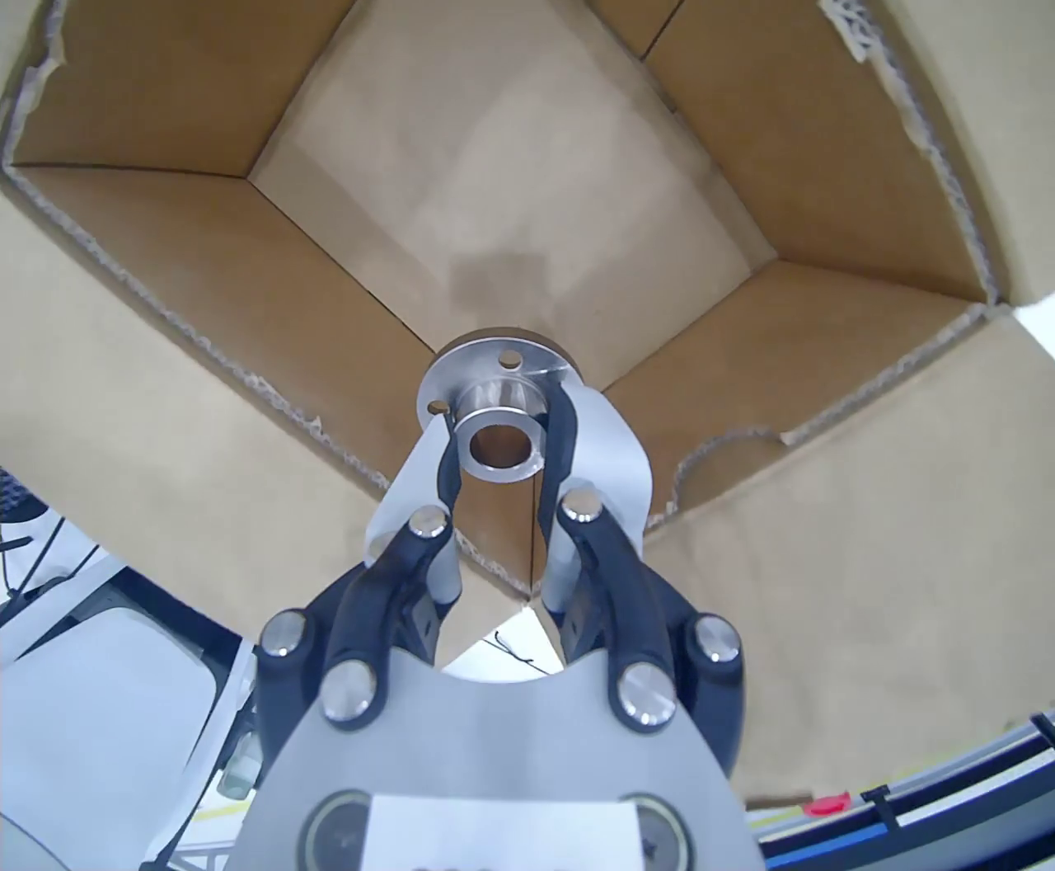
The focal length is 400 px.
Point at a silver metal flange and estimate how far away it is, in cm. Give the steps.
Pixel: (492, 376)
Edges: (429, 369), (538, 420)
Size in the image = sqrt((538 - 429)**2 + (420 - 369)**2) = 120 px
True size ~ 4.0 cm
Distance from the camera = focal length * true size / size in the image = 400 * 4.0 / 120 = 13.3 cm
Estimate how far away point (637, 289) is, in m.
0.270
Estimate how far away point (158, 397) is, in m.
0.155
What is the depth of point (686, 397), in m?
0.221
